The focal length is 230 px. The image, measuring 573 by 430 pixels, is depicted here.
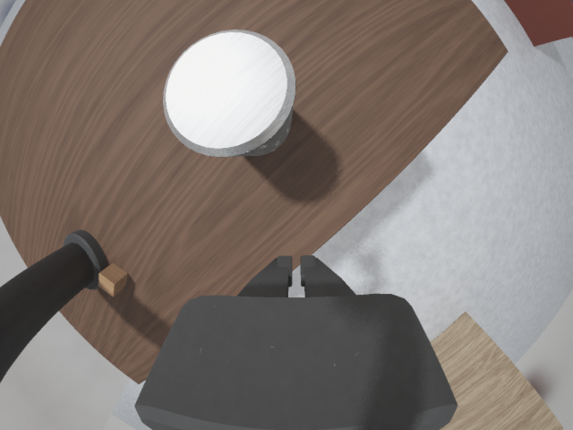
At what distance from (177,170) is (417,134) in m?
0.257

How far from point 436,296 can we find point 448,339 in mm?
441

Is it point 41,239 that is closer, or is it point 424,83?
point 424,83

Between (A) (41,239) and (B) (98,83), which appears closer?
(B) (98,83)

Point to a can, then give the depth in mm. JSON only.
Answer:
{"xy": [231, 95], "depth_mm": 90}

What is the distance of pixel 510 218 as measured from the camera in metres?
1.105

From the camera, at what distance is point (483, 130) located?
0.962 meters

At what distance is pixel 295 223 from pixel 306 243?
0.98 inches

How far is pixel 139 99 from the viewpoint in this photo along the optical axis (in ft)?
0.644

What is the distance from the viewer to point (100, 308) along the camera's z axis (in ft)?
0.892

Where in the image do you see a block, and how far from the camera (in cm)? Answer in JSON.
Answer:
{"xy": [112, 279], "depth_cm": 22.3}

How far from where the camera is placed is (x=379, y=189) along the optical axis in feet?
0.734

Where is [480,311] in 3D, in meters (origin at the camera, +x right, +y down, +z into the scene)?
(1.622, 0.805, 1.313)

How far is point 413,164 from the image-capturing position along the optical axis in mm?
1029

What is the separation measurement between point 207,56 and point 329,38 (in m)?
0.165

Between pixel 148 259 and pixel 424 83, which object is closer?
pixel 424 83

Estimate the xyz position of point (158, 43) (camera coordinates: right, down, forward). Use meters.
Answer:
(-0.145, -0.194, 0.179)

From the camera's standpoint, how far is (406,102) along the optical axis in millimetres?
199

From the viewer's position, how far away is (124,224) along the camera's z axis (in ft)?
0.766
